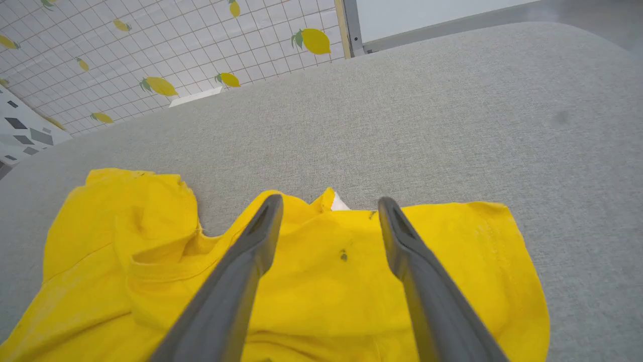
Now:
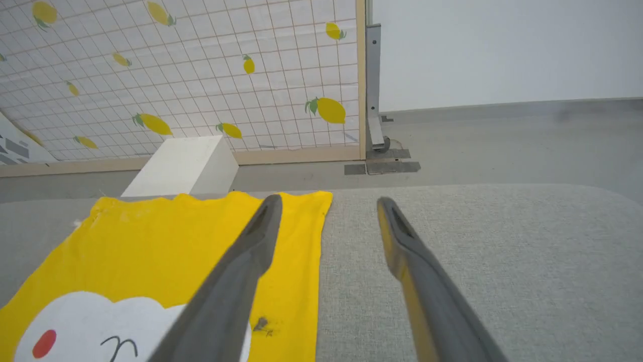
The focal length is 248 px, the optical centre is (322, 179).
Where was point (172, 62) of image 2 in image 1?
[166, 19]
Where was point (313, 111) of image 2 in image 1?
[300, 45]
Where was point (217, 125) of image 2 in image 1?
[216, 77]
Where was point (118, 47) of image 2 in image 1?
[117, 13]
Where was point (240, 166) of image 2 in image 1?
hidden
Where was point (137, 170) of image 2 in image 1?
hidden
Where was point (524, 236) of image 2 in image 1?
[461, 46]
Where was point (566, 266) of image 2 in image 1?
[491, 53]
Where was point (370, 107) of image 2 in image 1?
[354, 38]
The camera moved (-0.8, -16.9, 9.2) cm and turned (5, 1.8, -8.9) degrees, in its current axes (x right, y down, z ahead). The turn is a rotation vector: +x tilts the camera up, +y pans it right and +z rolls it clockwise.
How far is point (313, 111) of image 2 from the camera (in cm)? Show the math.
Match in image 1: (300, 45)
Lens distortion: small
Without the rotation = (300, 45) rotated by (-5, -1.8, 8.9) degrees = (312, 69)
Shift in y = 69 - 111 = -42 px
Pixels from centre = 69 - 179 = -110 px
Depth = (focal length * move down - pixels from centre * move ahead) / shift = (248 * (-16.9) - (-110) * 9.2) / (-42) = (-4191.2 - (-1012)) / (-42) = -3179.2 / (-42) = 75.7 cm
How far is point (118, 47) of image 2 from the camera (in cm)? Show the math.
Match in image 1: (117, 13)
Lens distortion: too large to triangulate
Depth: about 63.7 cm
